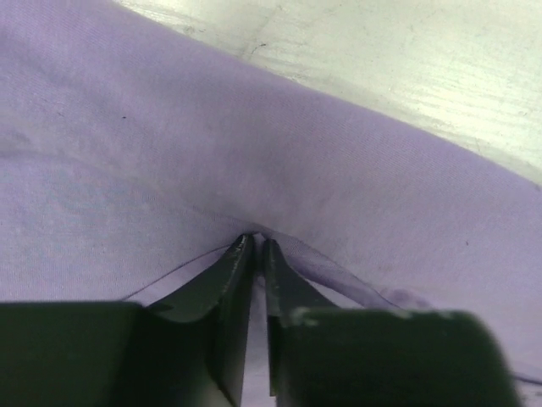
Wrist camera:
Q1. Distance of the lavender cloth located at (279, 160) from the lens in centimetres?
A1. Around 13.6 cm.

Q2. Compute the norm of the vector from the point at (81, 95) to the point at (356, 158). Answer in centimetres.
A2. Roughly 10.7 cm.

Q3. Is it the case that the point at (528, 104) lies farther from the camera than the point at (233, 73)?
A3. Yes

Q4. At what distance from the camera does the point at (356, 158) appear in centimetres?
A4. It's about 13.9 cm away.

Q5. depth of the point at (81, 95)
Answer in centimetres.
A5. I'd estimate 11.9 cm.

